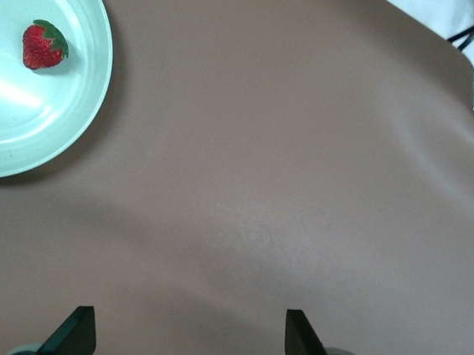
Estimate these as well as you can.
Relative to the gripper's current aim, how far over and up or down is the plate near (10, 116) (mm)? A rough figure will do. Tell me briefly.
Go 152 mm left and 124 mm up.
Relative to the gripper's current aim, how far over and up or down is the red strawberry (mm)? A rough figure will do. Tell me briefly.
Go 117 mm left and 173 mm up.
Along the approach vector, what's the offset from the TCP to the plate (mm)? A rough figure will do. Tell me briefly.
107 mm ahead.
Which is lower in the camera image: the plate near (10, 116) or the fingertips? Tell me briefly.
The fingertips are lower in the camera image.
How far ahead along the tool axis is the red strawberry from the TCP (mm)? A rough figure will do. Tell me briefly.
98 mm forward.
